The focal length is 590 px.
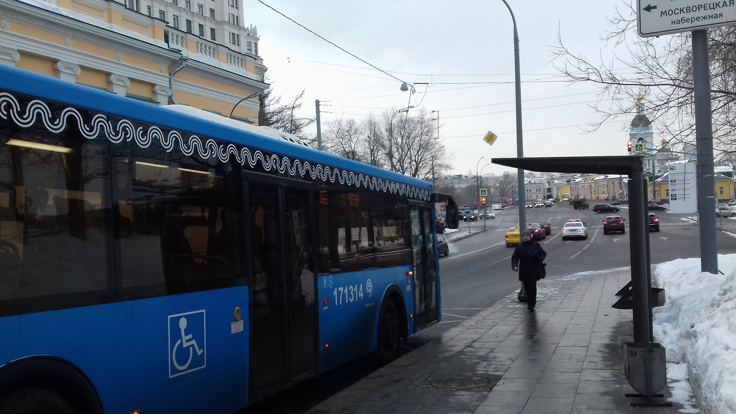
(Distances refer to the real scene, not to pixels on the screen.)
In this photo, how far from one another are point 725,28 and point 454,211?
236 inches

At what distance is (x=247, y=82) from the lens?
23.1m

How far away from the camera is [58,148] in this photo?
12.0 ft

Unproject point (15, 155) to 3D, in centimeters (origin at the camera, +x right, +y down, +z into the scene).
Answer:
(-201, -29, 339)

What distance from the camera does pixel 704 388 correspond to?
16.3ft

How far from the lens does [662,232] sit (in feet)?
151

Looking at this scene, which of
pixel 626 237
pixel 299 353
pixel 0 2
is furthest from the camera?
pixel 626 237

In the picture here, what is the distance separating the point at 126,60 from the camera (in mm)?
18312

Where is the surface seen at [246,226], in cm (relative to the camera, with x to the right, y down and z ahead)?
(-110, 18, 539)

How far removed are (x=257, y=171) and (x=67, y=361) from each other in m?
2.61

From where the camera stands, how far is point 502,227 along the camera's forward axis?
6850cm

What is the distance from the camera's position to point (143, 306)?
4.09 m

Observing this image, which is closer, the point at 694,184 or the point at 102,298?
the point at 102,298

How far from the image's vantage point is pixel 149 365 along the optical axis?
13.5 ft

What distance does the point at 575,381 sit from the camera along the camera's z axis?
265 inches

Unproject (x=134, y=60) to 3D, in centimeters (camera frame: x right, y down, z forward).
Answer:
(-732, -459, 1862)

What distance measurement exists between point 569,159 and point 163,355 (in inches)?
162

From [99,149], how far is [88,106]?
284 mm

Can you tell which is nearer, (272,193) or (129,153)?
(129,153)

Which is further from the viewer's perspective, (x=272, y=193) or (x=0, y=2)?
(x=0, y=2)

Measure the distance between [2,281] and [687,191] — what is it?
9027 mm

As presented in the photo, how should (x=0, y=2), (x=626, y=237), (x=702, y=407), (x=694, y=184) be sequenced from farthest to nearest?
(x=626, y=237) → (x=0, y=2) → (x=694, y=184) → (x=702, y=407)

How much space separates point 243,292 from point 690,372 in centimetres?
458
